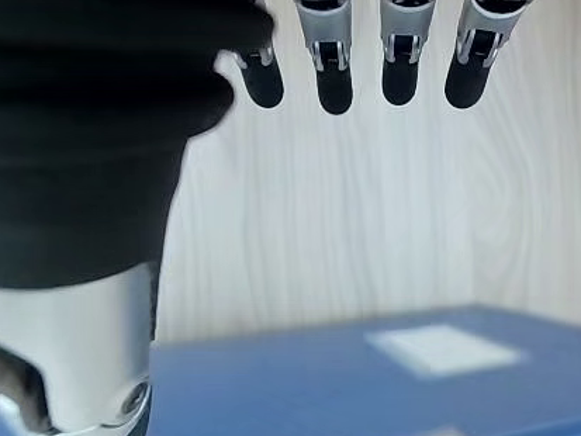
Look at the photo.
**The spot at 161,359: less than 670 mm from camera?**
Yep.

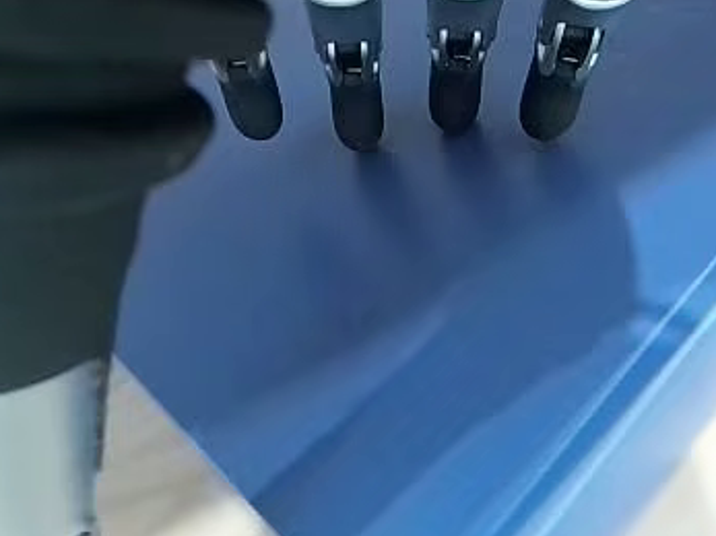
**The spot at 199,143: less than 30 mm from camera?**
Nope.

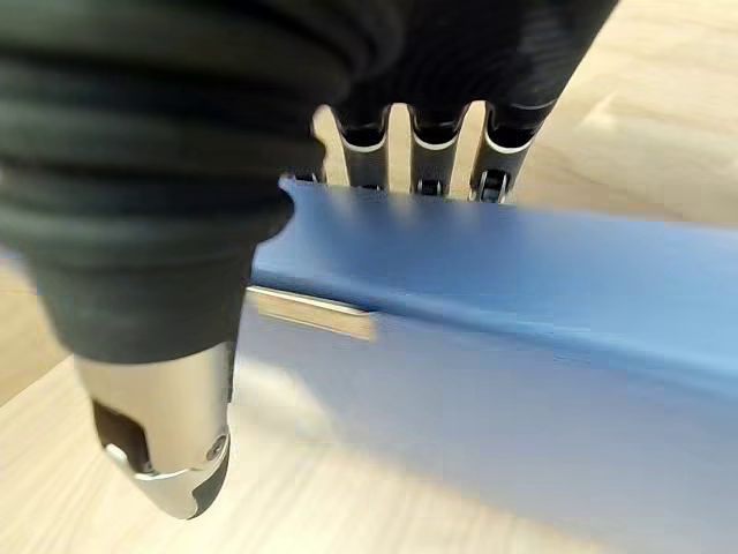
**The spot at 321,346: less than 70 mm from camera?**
Nope.

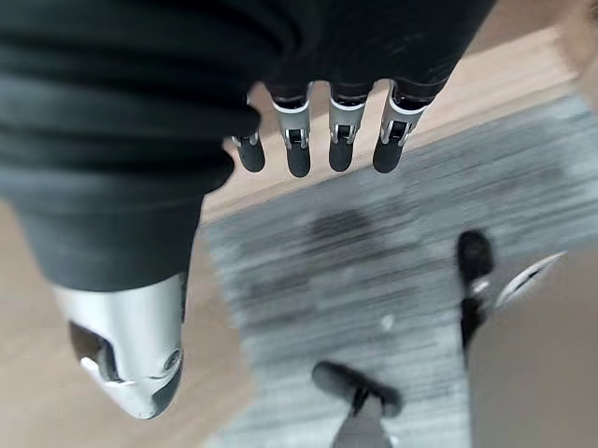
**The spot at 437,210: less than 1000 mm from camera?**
Yep.

